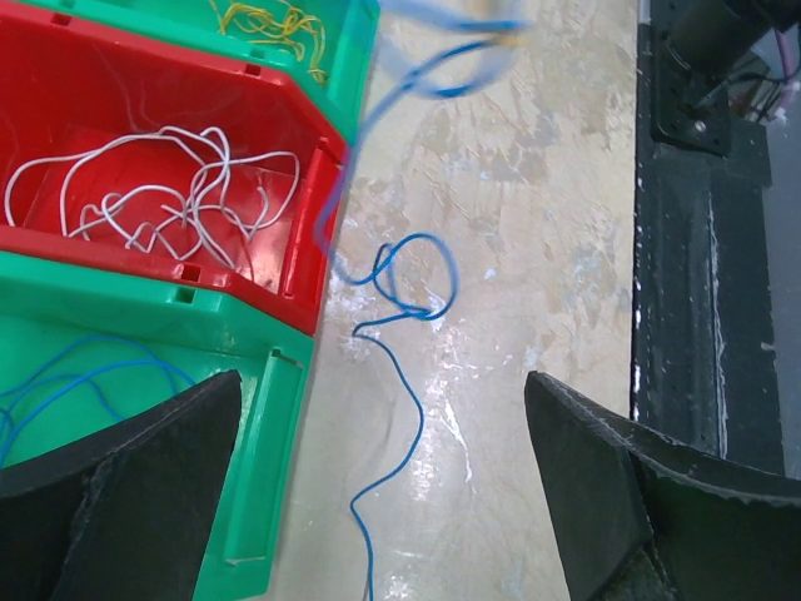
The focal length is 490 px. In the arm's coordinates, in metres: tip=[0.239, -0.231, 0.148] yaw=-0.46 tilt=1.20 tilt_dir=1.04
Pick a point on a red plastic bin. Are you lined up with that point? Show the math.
Red plastic bin: at (84, 84)
Spot straight below the gripper: (347, 430)
Error right in the image ≈ -0.151 m
Error up in the image ≈ 0.172 m
Image right, in the arm's axes = (cos(yaw), sin(yaw)) = (cos(-0.46), sin(-0.46)) = (0.896, -0.444)
Image up, in the arm's axes = (-sin(yaw), cos(yaw)) = (0.444, 0.896)
Move = error right × image right + error up × image up = -0.151 × (0.896, -0.444) + 0.172 × (0.444, 0.896) = (-0.059, 0.221) m
Target = tip + move = (0.239, -0.231) + (-0.059, 0.221) = (0.180, -0.010) m
Length of the move = √((-0.059)² + 0.221²) = 0.229 m
Lined up (within 0.02 m)? 0.229 ≥ 0.02, so no
